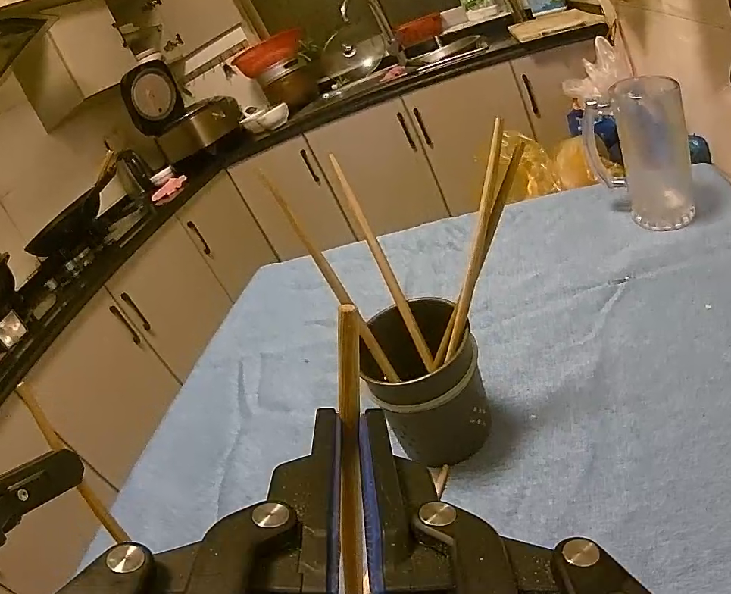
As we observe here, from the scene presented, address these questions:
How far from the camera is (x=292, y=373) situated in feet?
1.621

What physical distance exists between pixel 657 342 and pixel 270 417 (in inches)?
14.36

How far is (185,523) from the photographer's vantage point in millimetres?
368

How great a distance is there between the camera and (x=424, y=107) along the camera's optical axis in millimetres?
1392

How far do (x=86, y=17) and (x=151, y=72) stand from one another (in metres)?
0.387

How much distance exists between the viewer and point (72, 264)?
1.154 meters

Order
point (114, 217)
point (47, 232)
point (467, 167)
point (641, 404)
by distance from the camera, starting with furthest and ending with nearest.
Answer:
1. point (114, 217)
2. point (467, 167)
3. point (47, 232)
4. point (641, 404)

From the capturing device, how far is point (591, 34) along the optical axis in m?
1.106

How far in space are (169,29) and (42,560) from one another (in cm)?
219.6

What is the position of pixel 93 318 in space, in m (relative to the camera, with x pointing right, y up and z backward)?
(-0.693, -0.055, -1.045)

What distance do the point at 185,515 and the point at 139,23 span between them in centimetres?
224.2

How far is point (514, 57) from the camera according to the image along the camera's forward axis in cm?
122.2

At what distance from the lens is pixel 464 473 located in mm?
315

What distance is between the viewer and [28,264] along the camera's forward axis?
1.349 meters

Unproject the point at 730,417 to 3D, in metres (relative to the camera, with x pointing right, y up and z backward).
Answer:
(0.255, -0.082, -0.242)

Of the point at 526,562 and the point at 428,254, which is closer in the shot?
the point at 526,562

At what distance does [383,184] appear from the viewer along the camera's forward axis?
159.6 cm

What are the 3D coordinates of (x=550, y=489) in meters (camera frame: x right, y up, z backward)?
(0.125, -0.127, -0.275)

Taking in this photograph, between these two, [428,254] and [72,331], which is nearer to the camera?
[428,254]

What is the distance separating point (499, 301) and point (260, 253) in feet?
4.777

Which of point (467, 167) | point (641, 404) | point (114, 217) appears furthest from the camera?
point (114, 217)

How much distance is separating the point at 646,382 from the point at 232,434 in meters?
0.385

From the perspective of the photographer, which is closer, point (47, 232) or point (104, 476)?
point (104, 476)
